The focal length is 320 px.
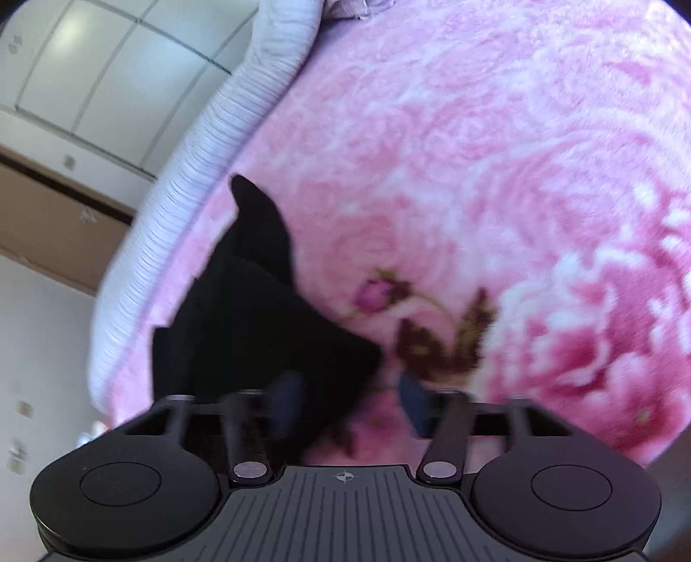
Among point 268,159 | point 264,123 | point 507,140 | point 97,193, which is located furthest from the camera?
point 97,193

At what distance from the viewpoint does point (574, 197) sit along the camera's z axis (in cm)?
14.1

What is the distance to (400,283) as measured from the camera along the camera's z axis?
0.215m

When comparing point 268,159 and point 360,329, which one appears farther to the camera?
point 268,159

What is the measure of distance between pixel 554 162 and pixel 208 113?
0.849 metres

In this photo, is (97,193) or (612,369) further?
(97,193)

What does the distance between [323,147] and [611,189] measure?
1.152ft

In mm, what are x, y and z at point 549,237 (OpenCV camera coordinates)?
(111, -34, 147)

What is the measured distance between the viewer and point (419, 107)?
0.275m

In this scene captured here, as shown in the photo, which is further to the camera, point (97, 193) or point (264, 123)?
point (97, 193)

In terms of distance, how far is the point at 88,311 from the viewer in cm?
198.8

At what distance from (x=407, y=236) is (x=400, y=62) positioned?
0.304 meters

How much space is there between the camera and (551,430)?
2.69 inches

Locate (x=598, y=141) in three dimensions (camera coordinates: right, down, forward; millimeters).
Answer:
(157, -99, 134)

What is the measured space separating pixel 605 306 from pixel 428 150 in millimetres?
188

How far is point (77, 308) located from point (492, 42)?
2879 millimetres

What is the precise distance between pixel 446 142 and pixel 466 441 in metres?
0.237

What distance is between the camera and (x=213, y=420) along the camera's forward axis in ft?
0.265

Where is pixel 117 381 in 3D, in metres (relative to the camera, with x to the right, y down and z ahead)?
(-0.809, 0.287, 0.902)

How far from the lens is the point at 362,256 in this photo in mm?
253

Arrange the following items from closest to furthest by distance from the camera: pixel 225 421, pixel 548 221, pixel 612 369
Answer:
pixel 225 421 → pixel 612 369 → pixel 548 221

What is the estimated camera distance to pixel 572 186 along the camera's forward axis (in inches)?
5.66

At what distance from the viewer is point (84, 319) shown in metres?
1.918
